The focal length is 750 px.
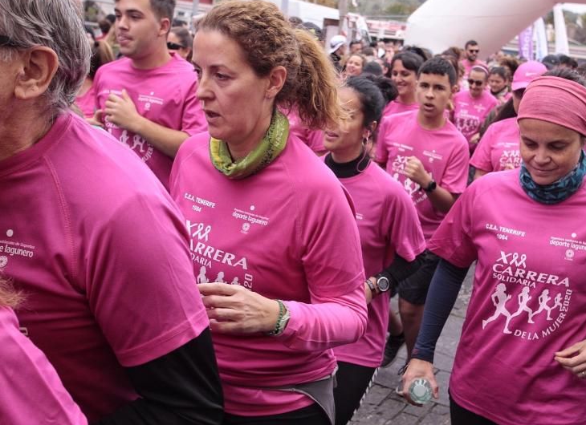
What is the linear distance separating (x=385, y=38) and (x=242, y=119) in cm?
3443

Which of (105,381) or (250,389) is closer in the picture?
(105,381)

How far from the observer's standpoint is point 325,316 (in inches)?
78.6

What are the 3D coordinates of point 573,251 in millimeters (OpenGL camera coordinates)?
(916, -127, -2400)

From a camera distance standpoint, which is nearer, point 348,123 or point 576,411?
point 576,411

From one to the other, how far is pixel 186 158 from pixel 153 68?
1991mm

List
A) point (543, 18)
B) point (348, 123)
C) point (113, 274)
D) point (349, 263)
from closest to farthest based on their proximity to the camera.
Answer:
point (113, 274) < point (349, 263) < point (348, 123) < point (543, 18)

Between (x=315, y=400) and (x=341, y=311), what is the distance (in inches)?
12.6

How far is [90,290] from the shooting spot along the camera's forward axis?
1.30 meters

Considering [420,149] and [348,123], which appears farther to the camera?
[420,149]

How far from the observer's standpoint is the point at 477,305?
2596 millimetres

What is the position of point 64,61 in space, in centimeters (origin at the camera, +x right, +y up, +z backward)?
(-40, 26, -132)

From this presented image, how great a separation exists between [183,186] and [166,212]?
3.38 feet

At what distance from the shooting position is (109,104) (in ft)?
12.5

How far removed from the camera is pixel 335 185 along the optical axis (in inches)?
85.1

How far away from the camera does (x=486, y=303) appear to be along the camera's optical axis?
2546 mm

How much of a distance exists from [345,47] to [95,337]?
40.0 ft

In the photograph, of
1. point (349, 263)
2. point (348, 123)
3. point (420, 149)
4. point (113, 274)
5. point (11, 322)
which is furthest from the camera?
point (420, 149)

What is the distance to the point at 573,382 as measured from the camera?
2410 millimetres

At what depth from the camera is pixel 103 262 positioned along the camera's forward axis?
1.28 meters

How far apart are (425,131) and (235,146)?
3158 millimetres

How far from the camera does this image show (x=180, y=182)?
2.40 meters

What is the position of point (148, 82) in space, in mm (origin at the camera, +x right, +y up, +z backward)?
(-802, 722, -4212)
